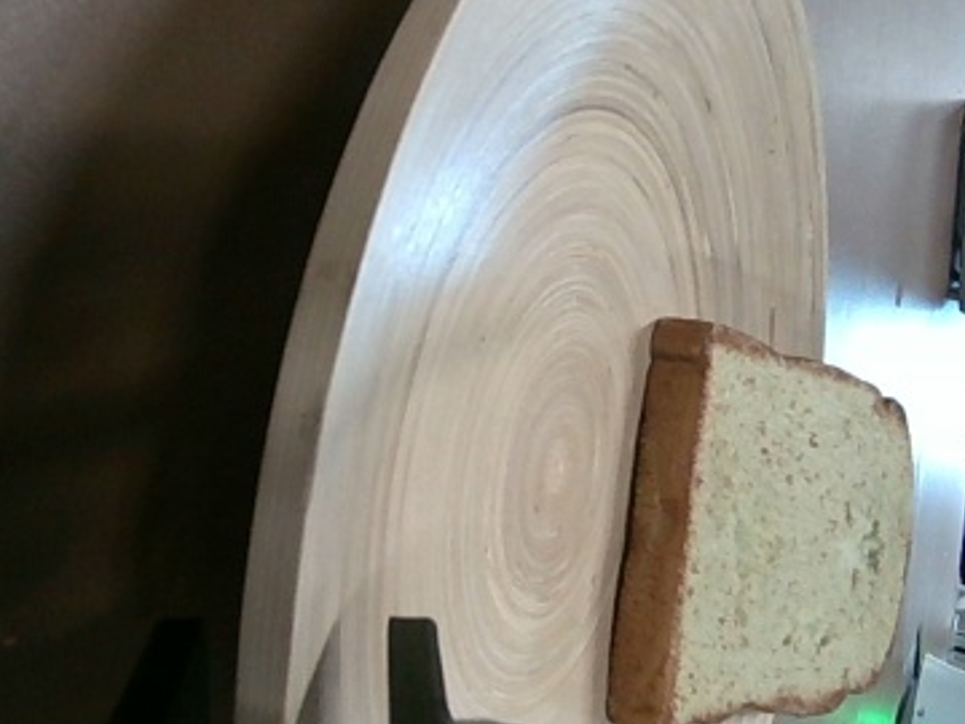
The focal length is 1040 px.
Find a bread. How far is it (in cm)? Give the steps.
Location: (786, 543)
Endpoints: (744, 711), (792, 358)
Span in the image = sqrt((792 - 744)**2 + (711 - 358)**2) = 356 px
Real span ~ 10.7 cm
Distance from the camera = focal length * real span / span in the image = 1040 * 10.7 / 356 = 31.3 cm
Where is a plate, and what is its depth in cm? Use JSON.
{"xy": [572, 167], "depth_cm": 24.6}
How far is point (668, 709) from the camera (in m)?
0.288
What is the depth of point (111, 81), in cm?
15.0
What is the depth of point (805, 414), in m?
0.327
